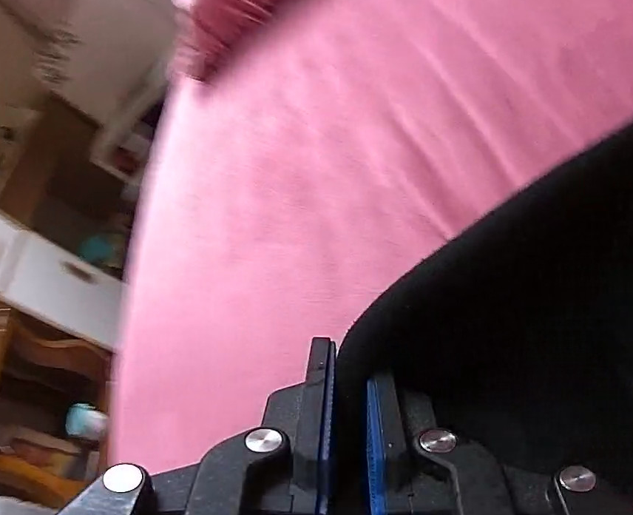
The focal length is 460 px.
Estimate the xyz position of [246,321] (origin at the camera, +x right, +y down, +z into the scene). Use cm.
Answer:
(-6.4, 5.9, 41.4)

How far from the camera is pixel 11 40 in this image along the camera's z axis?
1.489m

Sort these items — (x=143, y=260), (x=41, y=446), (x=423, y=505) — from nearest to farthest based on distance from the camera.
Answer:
1. (x=423, y=505)
2. (x=143, y=260)
3. (x=41, y=446)

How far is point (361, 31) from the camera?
53.5 cm

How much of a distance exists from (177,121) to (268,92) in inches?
13.31

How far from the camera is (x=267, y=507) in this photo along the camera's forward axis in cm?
6.8

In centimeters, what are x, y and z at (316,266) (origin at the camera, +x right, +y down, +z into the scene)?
(0.0, 0.8, 38.3)

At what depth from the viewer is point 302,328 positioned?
0.360m

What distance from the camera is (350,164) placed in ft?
1.366

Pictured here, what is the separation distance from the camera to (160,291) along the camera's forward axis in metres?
0.573

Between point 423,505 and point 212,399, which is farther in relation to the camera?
point 212,399

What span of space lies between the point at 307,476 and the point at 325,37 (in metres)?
0.625

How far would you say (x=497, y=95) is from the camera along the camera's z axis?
331 mm

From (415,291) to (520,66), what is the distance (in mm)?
314

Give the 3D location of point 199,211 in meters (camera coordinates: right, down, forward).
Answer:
(-0.157, -0.060, 0.594)

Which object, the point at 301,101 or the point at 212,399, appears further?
the point at 301,101

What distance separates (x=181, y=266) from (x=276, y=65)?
13.37 inches

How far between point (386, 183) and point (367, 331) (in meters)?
0.279

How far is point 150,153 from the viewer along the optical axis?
5.416 ft

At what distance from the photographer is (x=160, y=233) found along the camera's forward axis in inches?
25.99

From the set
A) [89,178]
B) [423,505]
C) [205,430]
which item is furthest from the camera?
[89,178]

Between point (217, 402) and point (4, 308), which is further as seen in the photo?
point (4, 308)
